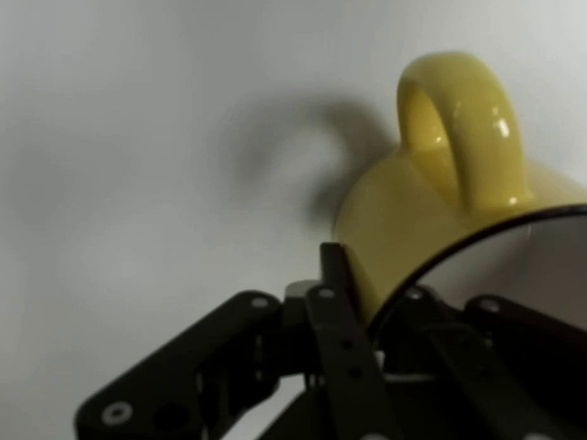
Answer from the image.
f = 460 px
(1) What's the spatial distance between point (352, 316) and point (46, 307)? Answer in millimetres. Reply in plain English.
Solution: Estimated: 151 mm.
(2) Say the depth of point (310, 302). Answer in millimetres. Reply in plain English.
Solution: Roughly 124 mm.
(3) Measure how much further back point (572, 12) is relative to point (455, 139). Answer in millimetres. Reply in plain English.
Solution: Around 41 mm, I think.
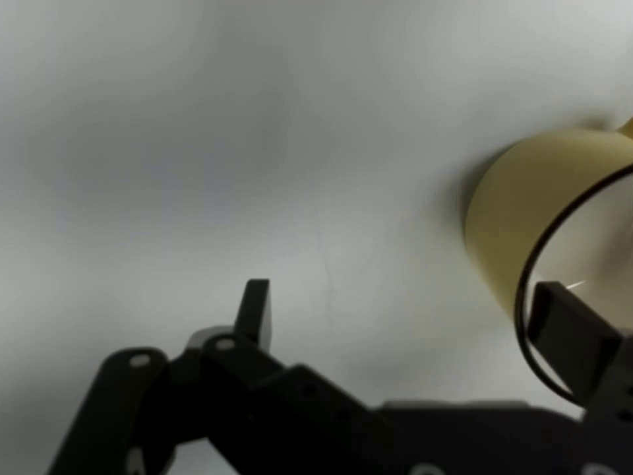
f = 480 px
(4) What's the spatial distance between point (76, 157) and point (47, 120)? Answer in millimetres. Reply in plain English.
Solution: Estimated: 19 mm.
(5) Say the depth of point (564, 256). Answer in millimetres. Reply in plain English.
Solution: Roughly 227 mm.
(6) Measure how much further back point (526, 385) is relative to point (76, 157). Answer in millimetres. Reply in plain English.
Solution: Around 44 mm, I think.
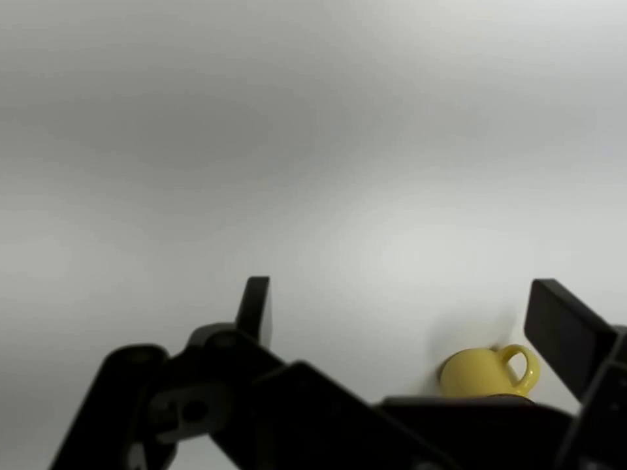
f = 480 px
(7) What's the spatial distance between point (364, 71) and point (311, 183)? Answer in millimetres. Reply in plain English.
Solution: Estimated: 115 mm.
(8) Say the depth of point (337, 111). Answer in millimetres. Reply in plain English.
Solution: Roughly 441 mm.
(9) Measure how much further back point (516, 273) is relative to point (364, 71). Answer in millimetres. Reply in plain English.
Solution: Around 87 mm, I think.
